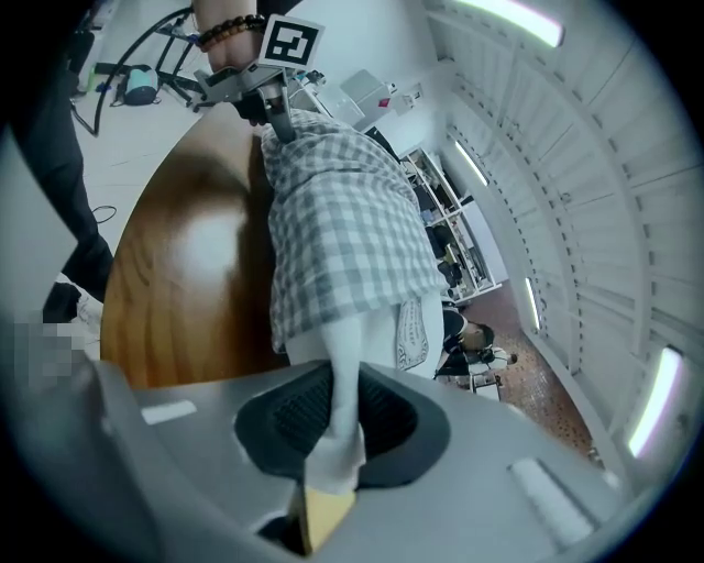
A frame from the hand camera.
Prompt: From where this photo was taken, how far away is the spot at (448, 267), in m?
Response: 2.597 m.

